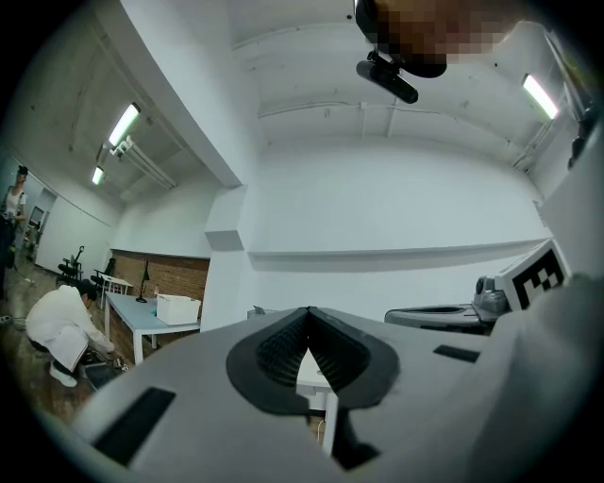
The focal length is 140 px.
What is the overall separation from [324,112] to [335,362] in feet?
6.830

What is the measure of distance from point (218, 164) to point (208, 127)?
329mm

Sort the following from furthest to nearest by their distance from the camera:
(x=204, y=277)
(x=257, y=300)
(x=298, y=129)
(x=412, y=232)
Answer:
(x=298, y=129), (x=204, y=277), (x=257, y=300), (x=412, y=232)

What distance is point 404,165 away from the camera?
1289 millimetres

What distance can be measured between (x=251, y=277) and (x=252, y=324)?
1.321 metres

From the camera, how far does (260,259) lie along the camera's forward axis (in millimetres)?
1347

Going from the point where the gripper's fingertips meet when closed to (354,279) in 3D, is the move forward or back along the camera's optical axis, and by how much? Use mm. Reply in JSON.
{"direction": "forward", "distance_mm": 1019}

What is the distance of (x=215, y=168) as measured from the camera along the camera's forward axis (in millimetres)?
1088

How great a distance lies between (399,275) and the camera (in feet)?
3.485

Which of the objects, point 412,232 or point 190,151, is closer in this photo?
point 412,232

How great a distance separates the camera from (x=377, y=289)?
1062mm

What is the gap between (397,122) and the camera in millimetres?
1309

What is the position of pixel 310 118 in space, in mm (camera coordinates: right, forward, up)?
(75, 1461, 1515)

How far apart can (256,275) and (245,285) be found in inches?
5.56

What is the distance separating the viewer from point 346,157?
1.463 metres

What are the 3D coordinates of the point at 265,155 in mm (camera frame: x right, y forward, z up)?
(-522, 1744, 1154)

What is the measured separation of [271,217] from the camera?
1.318 m

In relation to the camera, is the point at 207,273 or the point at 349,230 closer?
the point at 349,230

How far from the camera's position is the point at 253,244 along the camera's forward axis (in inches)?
48.96

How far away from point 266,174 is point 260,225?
707mm

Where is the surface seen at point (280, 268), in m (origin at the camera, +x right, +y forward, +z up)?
(-0.213, 1.280, -0.265)

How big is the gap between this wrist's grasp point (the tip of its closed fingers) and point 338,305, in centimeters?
111.1

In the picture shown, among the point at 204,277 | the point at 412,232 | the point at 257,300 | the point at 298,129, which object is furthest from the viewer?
the point at 298,129

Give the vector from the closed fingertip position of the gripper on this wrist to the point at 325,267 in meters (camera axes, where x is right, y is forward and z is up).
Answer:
(0.175, 1.103, -0.189)

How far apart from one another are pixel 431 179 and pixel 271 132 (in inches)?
81.21

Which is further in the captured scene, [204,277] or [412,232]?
[204,277]

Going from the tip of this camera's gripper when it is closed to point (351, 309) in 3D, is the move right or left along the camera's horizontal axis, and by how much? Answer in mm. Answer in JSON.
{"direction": "right", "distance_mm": 373}
